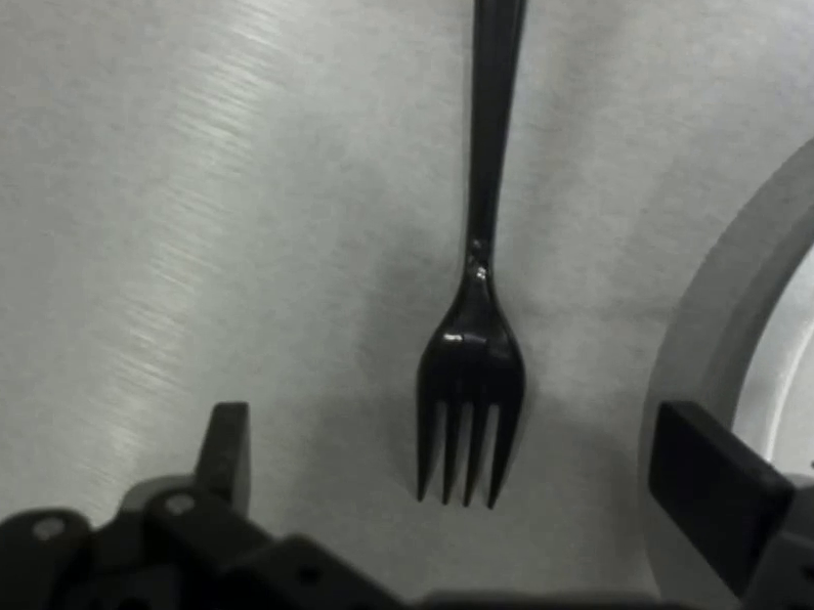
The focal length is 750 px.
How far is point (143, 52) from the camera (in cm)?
20.1
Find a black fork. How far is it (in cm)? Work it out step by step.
Position in the image: (473, 354)
Opposite edges: (469, 503), (474, 6)
Size in the image = √((474 - 469)² + (503 - 6)²) = 497 px
Actual size ≈ 13.3 cm
Distance from the camera = focal length · actual size / size in the image = 750 · 13.3 / 497 = 20.1 cm
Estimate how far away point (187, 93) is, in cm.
20.2
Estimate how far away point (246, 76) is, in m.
0.198
